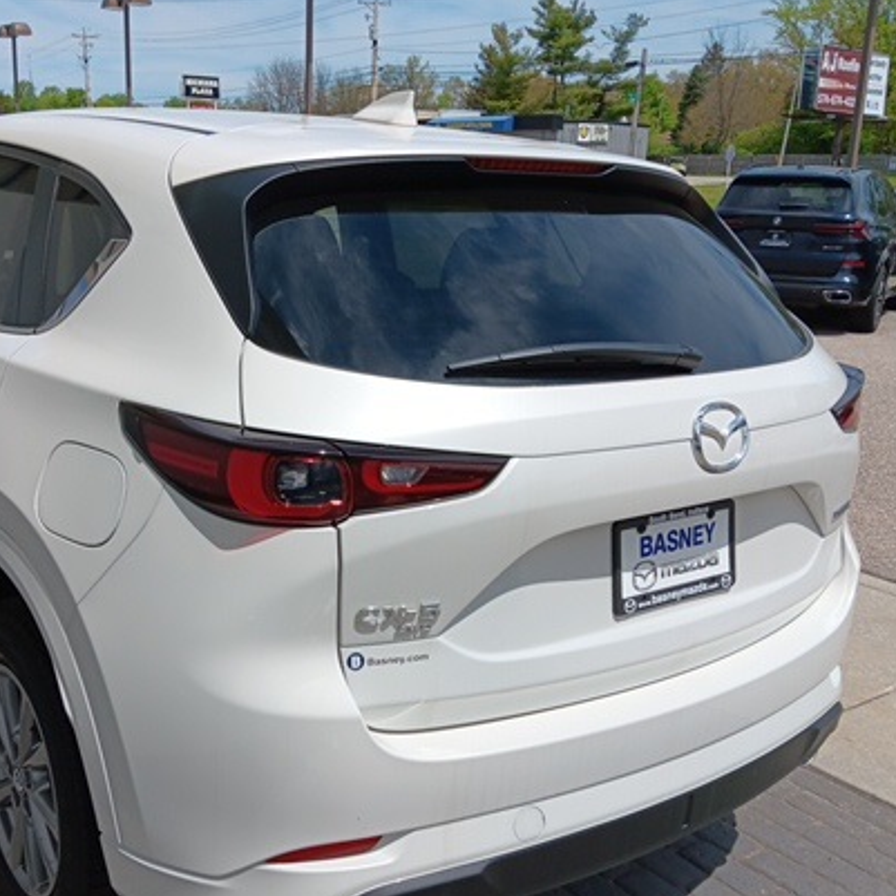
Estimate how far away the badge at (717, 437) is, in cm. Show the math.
Endpoints: (720, 401), (720, 474)
True size: about 11.4 cm
Size in pixels = 474 - 401 = 73 px
Focal length: about 1070 px
Depth = focal length * true size / size in pixels = 1070 * 11.4 / 73 = 167.1 cm
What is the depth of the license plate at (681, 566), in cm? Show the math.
Endpoints: (612, 559), (734, 559)
True size: about 20.7 cm
Size in pixels = 734 - 612 = 122 px
Depth = focal length * true size / size in pixels = 1070 * 20.7 / 122 = 181.5 cm
